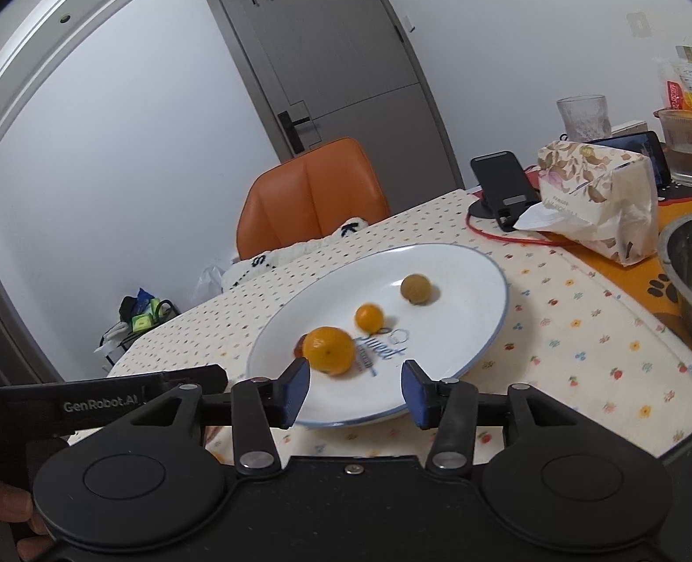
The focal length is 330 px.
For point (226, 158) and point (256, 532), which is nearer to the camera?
point (256, 532)

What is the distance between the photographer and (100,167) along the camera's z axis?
1487 millimetres

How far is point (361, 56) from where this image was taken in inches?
55.97

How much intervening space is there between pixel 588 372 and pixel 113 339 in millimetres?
2267

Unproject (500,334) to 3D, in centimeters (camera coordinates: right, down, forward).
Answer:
(11.1, 3.9, 21.6)

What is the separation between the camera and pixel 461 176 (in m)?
1.710

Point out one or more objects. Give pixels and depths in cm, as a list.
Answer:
- brownish round fruit (416, 289): 27.0 cm
- white plate (454, 270): 26.6 cm

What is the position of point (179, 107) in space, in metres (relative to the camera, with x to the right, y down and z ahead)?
(-0.908, -0.948, 1.439)

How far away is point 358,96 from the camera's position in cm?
151.4

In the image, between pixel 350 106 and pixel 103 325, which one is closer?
pixel 350 106

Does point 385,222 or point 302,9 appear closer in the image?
point 385,222

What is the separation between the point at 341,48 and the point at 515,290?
1.684 meters

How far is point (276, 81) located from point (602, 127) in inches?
62.17

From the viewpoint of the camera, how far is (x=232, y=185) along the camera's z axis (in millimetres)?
1650

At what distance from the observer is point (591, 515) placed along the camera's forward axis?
0.103ft

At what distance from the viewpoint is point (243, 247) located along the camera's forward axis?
35.75 inches

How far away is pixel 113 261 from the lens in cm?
172.3

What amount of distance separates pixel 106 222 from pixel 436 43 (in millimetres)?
2078
